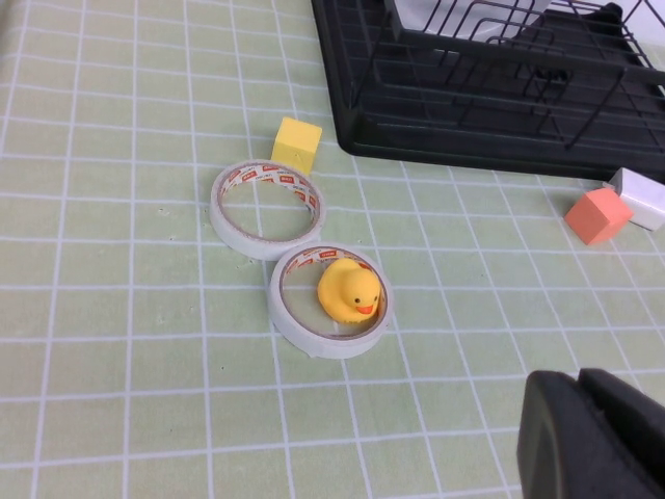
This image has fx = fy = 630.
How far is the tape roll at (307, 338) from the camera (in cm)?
47.9
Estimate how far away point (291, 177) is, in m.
0.532
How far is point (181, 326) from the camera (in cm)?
43.4
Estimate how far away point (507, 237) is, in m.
0.573
